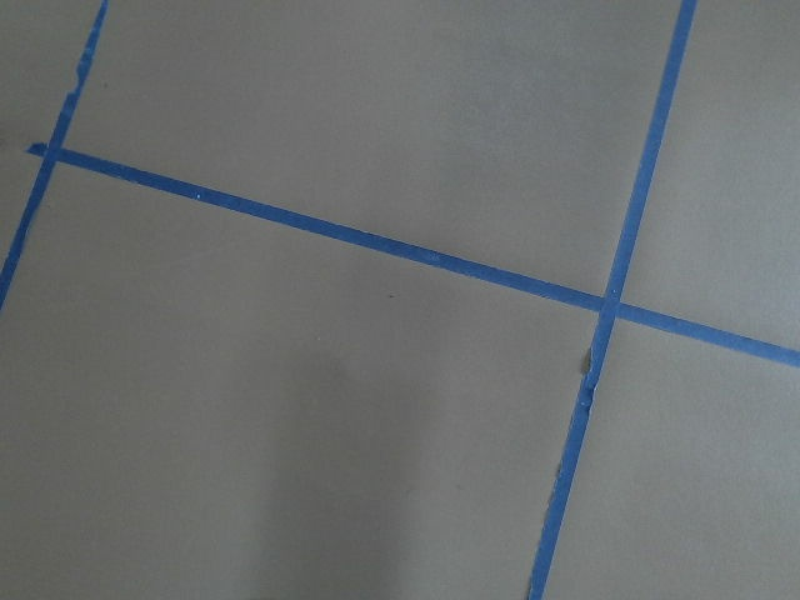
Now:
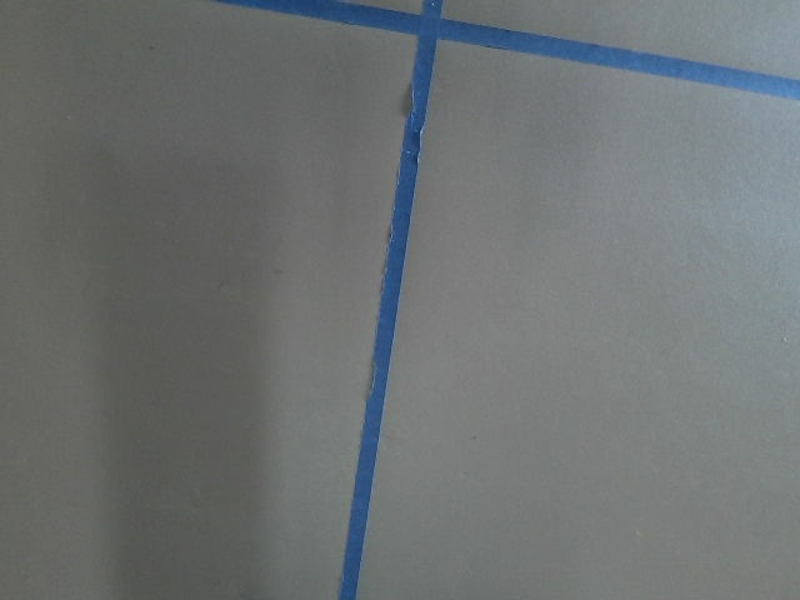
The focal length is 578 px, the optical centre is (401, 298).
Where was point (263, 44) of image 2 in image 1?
[476, 304]
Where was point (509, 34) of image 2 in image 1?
[675, 321]
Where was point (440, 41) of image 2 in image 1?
[618, 320]
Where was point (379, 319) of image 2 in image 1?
[540, 545]
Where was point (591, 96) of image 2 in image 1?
[744, 379]
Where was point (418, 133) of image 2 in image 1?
[592, 389]
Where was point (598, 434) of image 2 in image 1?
out of view
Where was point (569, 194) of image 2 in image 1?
[720, 459]
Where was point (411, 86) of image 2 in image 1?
[590, 351]
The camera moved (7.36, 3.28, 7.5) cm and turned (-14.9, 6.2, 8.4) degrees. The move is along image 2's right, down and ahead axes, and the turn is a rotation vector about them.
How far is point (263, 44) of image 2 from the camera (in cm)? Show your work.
Same point in image 1: (476, 304)
Lens distortion: small
Corrected for the turn = (476, 304) rotated by (14.9, -6.2, -8.4) degrees = (403, 145)
Parallax in x = 403 - 263 = 140 px
Pixels from centre = 403 - 401 = 2 px
Depth = (focal length * move right - pixels from centre * move ahead) / parallax = (578 * 7.36 - 2 * 7.5) / 140 = (4254.08 - 15) / 140 = 4239.08 / 140 = 30.3 cm
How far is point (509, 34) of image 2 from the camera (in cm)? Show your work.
Same point in image 1: (675, 321)
Lens distortion: small
Corrected for the turn = (675, 321) rotated by (14.9, -6.2, -8.4) degrees = (599, 135)
Parallax in y = 135 - 34 = 101 px
Pixels from centre = 135 - 298 = -163 px
Depth = (focal length * move down - pixels from centre * move ahead) / parallax = (578 * 3.28 - (-163) * 7.5) / 101 = (1895.84 - (-1222.5)) / 101 = 3118.34 / 101 = 30.9 cm
